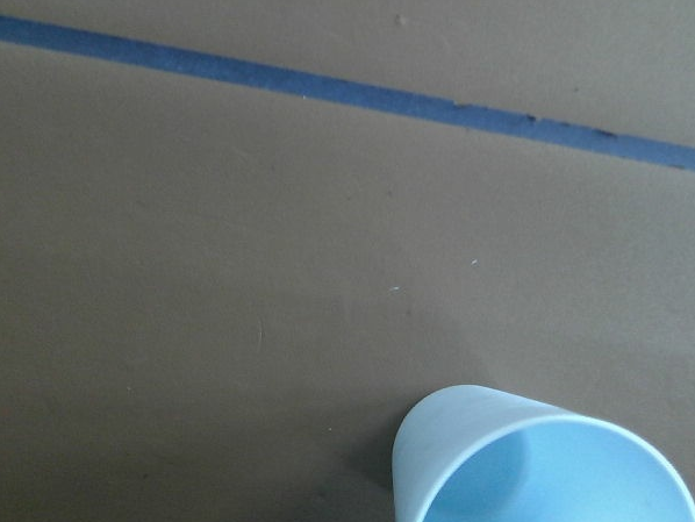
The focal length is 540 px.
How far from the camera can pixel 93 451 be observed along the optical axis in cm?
20.7

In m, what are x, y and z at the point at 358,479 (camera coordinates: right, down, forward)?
(0.004, 0.087, 0.215)

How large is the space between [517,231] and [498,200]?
15 millimetres

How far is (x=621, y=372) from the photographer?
22.4 cm

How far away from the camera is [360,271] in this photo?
21.7 cm

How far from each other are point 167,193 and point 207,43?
0.200 ft

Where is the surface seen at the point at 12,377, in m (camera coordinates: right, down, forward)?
(-0.128, 0.044, 0.206)

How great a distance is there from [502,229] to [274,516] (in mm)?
147

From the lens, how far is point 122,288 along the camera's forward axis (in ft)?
0.687

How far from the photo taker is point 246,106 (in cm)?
21.5

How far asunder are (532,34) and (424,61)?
1.85 inches

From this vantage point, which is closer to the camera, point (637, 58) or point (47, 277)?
point (47, 277)

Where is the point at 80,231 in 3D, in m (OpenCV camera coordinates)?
(-0.103, -0.011, 0.209)

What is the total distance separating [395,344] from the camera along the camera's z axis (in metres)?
0.217

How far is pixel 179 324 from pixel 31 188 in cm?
7.6

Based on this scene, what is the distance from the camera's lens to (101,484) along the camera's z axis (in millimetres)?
207

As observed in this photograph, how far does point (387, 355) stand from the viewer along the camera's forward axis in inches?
8.54

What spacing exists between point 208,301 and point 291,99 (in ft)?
0.283

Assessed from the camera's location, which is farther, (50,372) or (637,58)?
(637,58)

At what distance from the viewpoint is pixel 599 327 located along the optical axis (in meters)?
0.224
